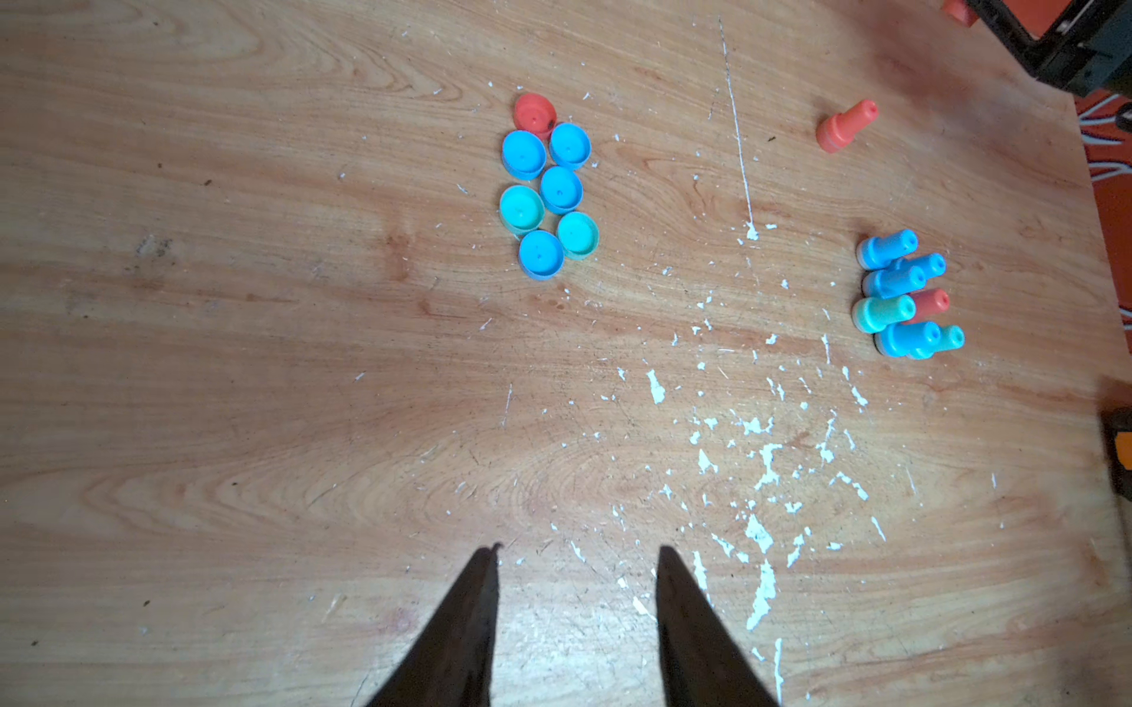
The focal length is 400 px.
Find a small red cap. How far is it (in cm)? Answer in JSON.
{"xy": [536, 116], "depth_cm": 24.9}
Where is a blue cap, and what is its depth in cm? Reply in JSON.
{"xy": [525, 153], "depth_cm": 24.3}
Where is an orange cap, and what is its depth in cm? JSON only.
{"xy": [846, 124], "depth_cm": 31.9}
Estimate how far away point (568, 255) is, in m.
0.242
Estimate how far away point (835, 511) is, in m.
0.278
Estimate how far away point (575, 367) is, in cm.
23.4
